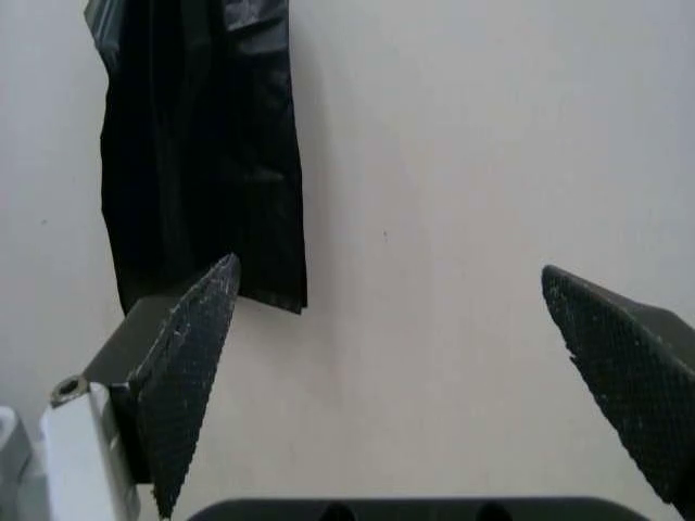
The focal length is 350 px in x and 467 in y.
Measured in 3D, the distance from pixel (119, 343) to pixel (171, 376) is 1.2 cm.
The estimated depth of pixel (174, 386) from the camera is 8.1 cm.
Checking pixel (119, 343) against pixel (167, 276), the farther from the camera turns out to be pixel (167, 276).
